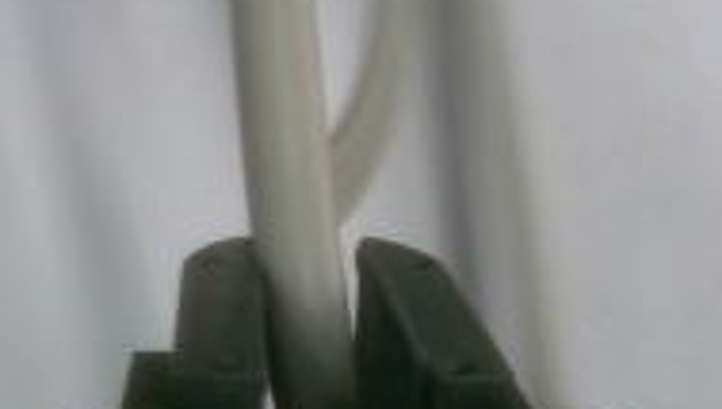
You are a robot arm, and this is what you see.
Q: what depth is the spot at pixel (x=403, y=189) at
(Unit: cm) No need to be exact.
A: 19 centimeters.
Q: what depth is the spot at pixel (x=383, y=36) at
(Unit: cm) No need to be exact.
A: 20 centimeters.
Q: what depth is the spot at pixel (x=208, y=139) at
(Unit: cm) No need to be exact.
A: 19 centimeters.
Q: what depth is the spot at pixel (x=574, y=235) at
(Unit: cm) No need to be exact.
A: 20 centimeters.
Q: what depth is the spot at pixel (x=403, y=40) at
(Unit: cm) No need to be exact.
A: 20 centimeters.
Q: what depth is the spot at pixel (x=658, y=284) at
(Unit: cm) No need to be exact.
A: 20 centimeters.
